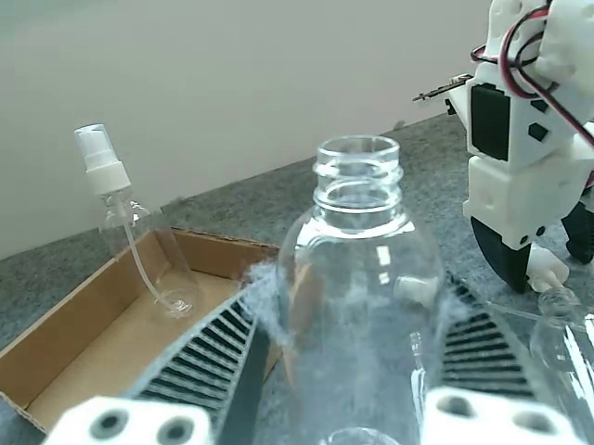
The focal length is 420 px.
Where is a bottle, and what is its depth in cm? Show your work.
Pixel: (128, 222)
Opposite edges: (75, 131), (185, 314)
Size in pixels = sqrt((185 - 75)**2 + (314 - 131)**2) = 214 px
Actual size ~ 14.5 cm
Distance = focal length * actual size / size in pixels = 420 * 14.5 / 214 = 28.5 cm
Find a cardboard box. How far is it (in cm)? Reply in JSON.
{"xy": [87, 349], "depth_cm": 29.8}
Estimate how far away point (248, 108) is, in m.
0.43
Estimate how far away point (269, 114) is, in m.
0.44
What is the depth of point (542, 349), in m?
0.22
